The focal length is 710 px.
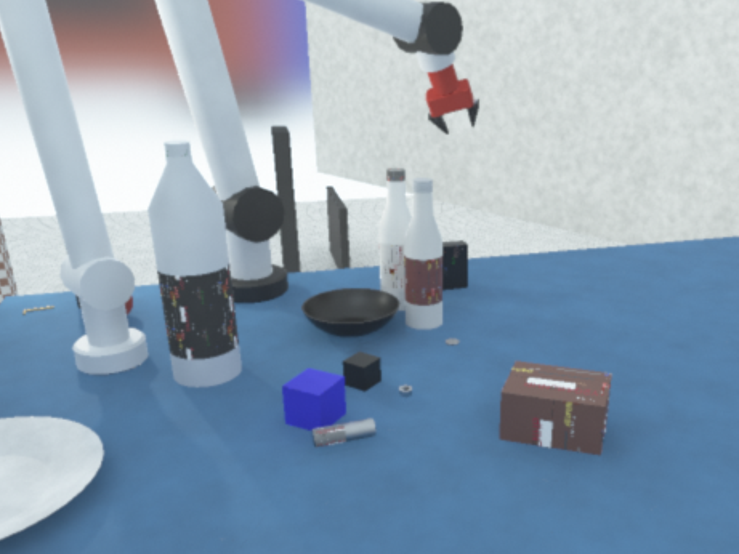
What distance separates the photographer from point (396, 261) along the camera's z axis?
3.839ft

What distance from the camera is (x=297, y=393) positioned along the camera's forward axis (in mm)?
844

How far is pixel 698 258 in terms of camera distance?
140.9 cm

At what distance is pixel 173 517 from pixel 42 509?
0.395 feet

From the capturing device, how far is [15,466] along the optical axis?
81.3 centimetres

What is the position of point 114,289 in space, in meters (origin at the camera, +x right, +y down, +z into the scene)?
(-0.329, 0.018, 0.996)

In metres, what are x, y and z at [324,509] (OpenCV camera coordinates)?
(-0.043, 0.232, 0.711)

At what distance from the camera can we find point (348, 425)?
2.695 ft

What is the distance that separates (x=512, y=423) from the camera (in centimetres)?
79.6

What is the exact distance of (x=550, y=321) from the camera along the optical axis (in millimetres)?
1132

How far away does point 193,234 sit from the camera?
90.7 cm

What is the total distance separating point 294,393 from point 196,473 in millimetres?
136

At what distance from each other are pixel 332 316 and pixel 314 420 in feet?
1.111

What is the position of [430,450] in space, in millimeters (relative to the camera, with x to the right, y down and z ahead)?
(70, 197, 798)

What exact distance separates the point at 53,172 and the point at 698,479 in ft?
2.738

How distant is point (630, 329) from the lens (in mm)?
1089

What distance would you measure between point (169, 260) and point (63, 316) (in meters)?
0.405
